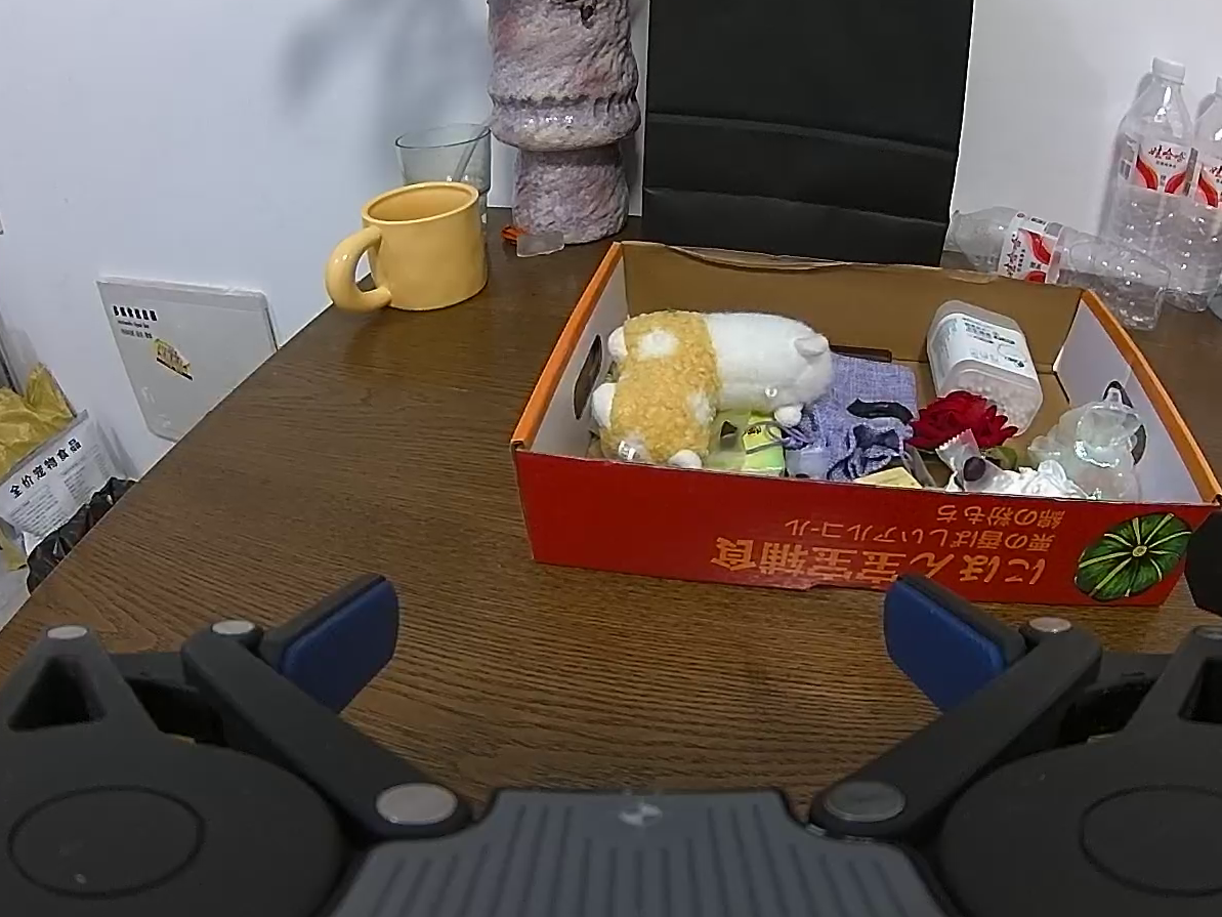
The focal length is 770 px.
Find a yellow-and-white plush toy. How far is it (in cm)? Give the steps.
Location: (685, 365)
Endpoints: (596, 388), (824, 391)
Size in the image = sqrt((824 - 596)^2 + (391 - 388)^2) = 228 px
True size: about 12.3 cm
Distance from the camera = focal length * true size / size in the image = 770 * 12.3 / 228 = 41.5 cm
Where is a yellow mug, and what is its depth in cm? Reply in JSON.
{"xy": [423, 235], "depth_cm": 55.2}
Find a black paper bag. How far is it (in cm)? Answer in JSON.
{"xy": [810, 32], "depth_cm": 53.3}
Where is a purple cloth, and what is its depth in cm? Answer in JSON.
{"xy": [833, 439], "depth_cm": 39.5}
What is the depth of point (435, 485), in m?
0.413
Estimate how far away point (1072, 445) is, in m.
0.351
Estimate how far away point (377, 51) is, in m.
0.745
